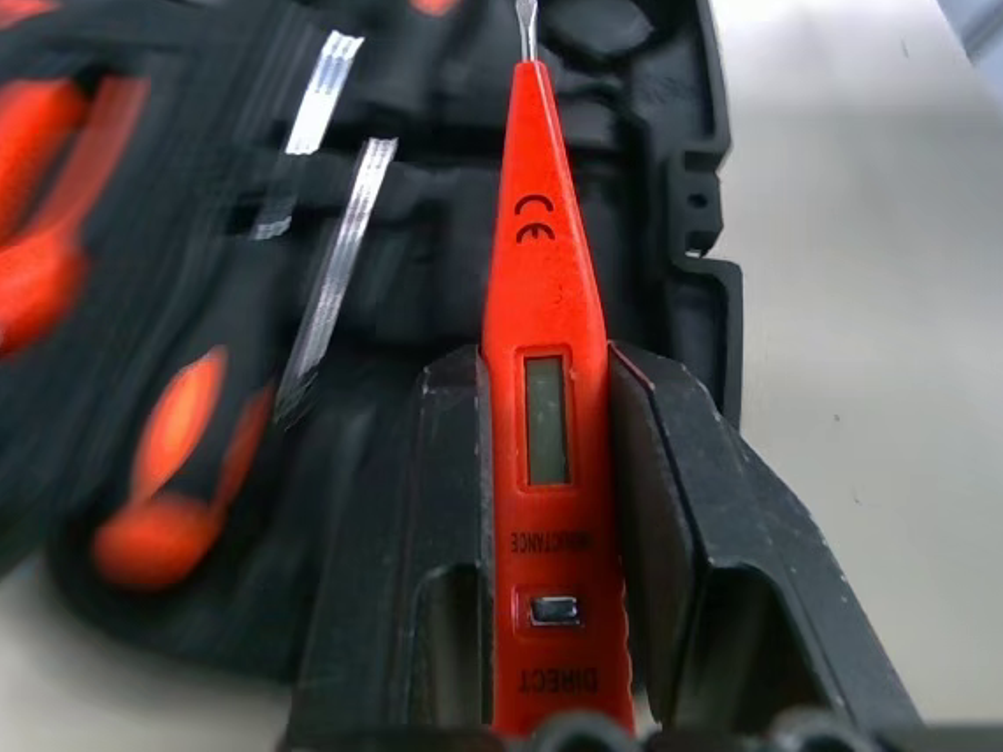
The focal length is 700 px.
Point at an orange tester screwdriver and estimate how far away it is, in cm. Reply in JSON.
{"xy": [534, 348], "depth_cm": 8.8}
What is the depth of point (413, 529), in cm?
6.1
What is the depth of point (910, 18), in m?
0.25
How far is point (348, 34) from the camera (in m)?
0.21
